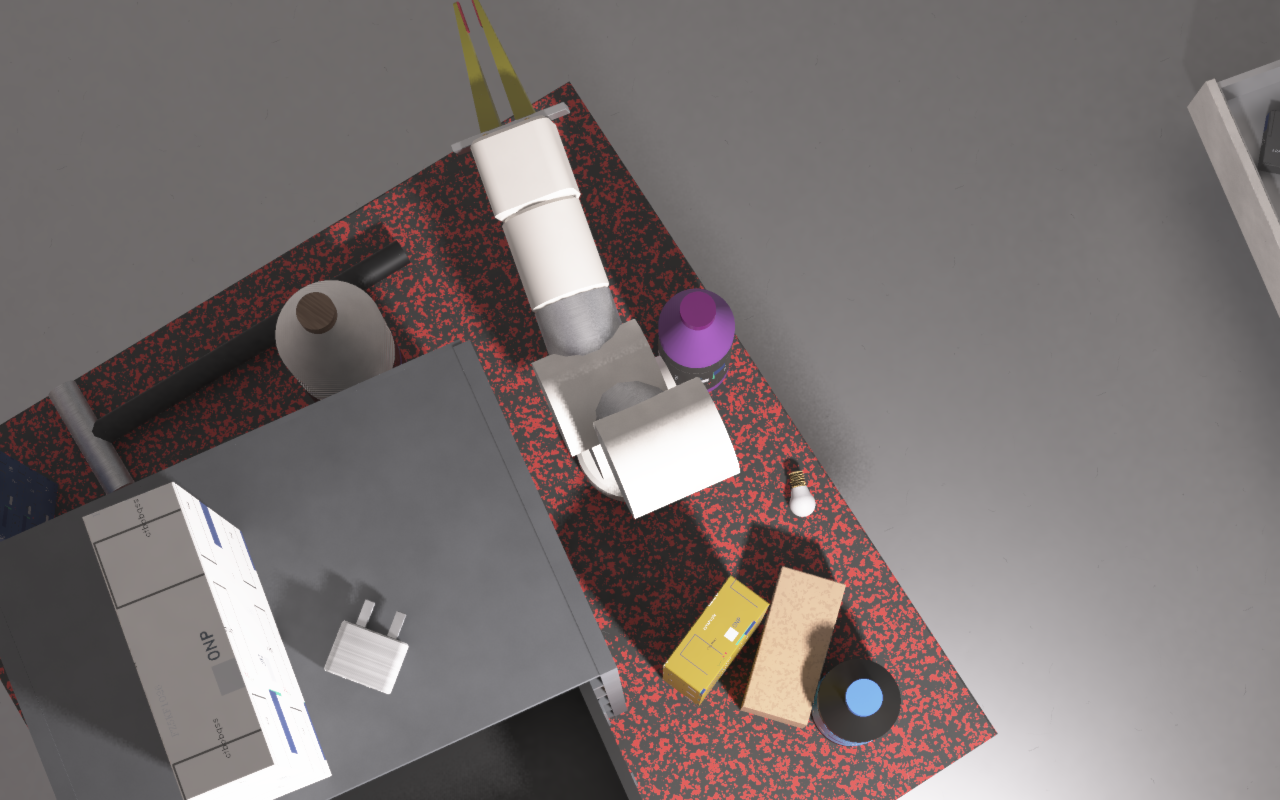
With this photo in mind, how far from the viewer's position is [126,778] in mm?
1461

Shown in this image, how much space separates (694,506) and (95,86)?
126.6 cm

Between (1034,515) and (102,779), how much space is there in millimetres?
1575

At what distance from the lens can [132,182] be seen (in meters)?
2.880

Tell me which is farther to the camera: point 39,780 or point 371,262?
point 39,780

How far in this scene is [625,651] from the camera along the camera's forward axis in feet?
6.548

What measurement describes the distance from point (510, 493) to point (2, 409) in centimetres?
151.1

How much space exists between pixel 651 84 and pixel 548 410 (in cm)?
96.3

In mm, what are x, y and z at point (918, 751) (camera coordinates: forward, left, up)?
(1977, -245, -310)

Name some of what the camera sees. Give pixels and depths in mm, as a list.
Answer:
- bottle (856, 703): 1843 mm
- charger (368, 652): 1461 mm

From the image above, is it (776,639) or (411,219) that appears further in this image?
(411,219)

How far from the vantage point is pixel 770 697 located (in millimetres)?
1923

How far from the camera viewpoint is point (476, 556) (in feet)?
4.879

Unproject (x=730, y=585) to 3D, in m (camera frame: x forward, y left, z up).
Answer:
(1.832, -0.074, -0.151)

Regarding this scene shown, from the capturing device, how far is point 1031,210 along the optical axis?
2864 millimetres

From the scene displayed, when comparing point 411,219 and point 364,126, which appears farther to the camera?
point 364,126

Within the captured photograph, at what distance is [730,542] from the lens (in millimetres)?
2014

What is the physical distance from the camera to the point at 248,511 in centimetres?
149.4
